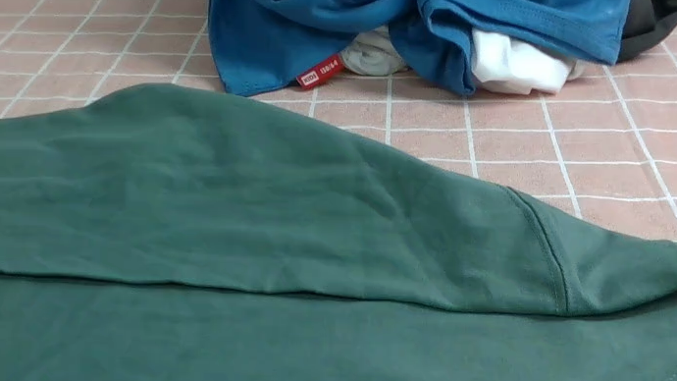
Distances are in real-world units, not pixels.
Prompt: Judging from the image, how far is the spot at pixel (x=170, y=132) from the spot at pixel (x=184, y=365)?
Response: Approximately 17.6 cm.

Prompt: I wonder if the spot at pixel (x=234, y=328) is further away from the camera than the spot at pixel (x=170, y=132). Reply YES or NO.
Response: NO.

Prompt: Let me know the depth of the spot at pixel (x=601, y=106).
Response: Approximately 55.9 cm.

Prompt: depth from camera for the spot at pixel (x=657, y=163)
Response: Approximately 49.6 cm.

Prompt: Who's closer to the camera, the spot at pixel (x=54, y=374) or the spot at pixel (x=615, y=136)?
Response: The spot at pixel (x=54, y=374).

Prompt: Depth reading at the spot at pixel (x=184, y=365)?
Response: Approximately 35.9 cm.

